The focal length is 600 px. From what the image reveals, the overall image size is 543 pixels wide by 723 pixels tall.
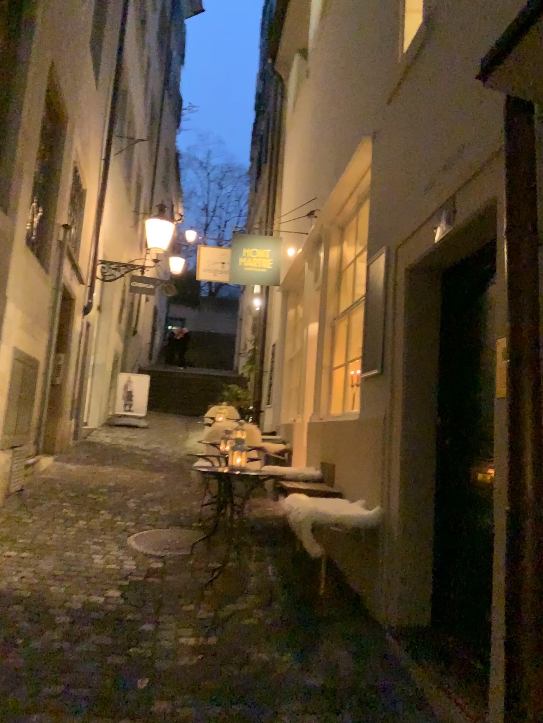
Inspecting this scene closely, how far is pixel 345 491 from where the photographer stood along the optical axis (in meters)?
3.87

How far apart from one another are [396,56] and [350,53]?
1.13m

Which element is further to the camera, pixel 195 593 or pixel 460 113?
pixel 195 593

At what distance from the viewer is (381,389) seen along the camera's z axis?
3424mm

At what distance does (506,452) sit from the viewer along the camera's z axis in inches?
77.2

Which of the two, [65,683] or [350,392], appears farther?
[350,392]

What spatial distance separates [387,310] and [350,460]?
1053 mm

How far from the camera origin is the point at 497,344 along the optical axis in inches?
79.4

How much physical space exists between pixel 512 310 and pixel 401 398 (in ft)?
4.53

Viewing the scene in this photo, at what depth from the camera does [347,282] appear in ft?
14.1

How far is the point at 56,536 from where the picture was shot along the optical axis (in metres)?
4.37

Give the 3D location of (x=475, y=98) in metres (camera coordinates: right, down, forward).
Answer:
(0.84, -1.05, 2.46)

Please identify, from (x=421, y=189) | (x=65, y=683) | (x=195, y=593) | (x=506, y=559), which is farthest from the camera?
(x=195, y=593)

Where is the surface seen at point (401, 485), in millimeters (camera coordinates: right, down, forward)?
(691, 697, 3162)

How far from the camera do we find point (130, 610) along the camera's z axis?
3.30m

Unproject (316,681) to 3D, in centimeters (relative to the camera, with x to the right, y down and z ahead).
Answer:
(20, 144, 264)

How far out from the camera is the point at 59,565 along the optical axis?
3.83m

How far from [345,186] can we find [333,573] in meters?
2.77

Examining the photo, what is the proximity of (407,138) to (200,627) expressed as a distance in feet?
9.43

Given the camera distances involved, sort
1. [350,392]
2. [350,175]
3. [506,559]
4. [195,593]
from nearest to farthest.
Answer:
[506,559] < [195,593] < [350,392] < [350,175]

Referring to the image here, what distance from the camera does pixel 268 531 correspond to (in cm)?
472

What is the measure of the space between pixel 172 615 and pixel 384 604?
1149mm
